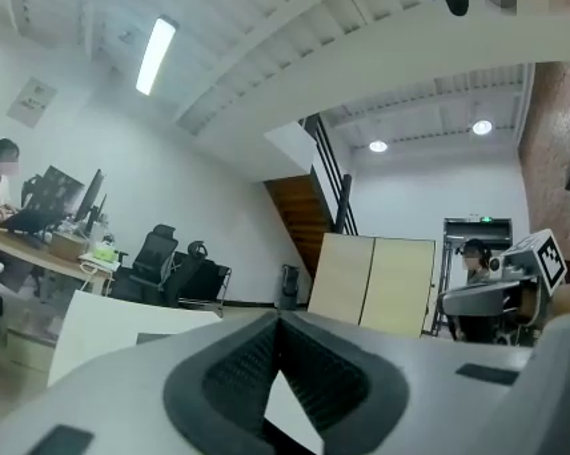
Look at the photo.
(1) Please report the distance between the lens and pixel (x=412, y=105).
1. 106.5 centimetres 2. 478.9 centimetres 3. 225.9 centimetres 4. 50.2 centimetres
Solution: 2
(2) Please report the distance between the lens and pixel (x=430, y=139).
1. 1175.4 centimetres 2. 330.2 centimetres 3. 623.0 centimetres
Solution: 3
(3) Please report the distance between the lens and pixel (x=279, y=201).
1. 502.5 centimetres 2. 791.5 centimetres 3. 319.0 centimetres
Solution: 1
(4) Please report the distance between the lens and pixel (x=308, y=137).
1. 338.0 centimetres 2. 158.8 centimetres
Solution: 1
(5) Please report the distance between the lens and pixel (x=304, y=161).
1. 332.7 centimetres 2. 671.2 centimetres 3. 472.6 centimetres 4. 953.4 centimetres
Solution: 1
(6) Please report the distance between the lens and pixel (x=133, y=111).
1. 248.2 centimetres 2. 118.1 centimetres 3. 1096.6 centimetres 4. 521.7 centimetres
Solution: 1
